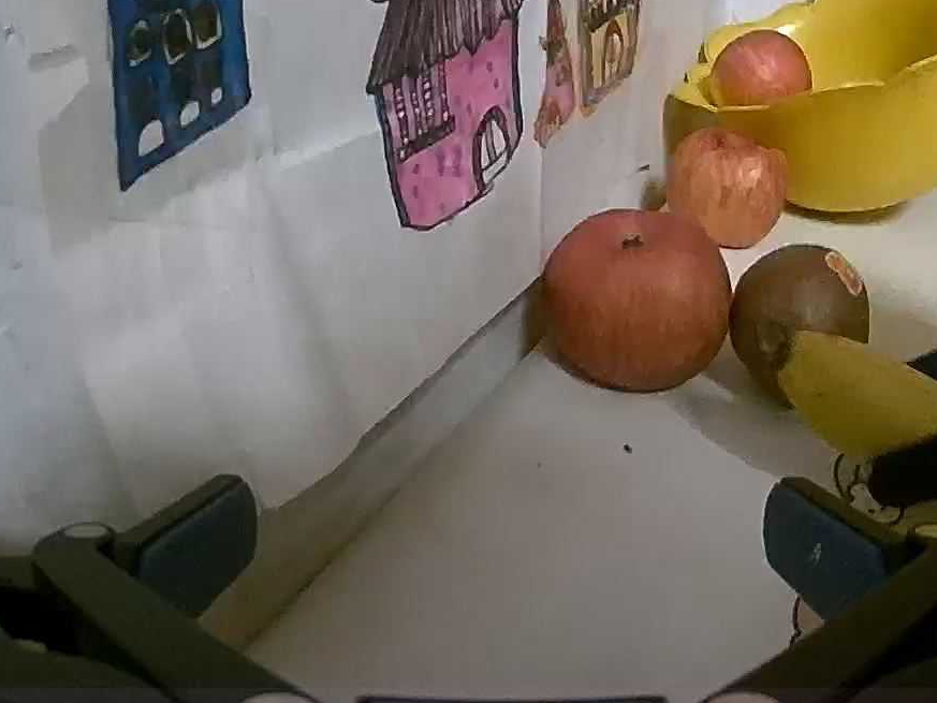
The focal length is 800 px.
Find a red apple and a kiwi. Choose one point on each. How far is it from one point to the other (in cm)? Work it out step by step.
Red apple: at (638, 289), depth ≈ 26.4 cm
Kiwi: at (804, 284), depth ≈ 26.0 cm
Difference in the image plane ≈ 5.8 cm
Depth difference = 26.4 − 26.0 = 0.4 cm
Total distance = √(difference in the image plane² + depth difference²) = √(5.8² + 0.4²) = 5.8 cm
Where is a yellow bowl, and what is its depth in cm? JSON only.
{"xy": [899, 110], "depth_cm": 36.3}
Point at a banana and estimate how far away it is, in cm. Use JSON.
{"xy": [864, 400], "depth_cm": 21.1}
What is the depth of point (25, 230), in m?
0.110
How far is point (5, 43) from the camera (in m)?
0.098
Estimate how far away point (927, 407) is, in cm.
20.0
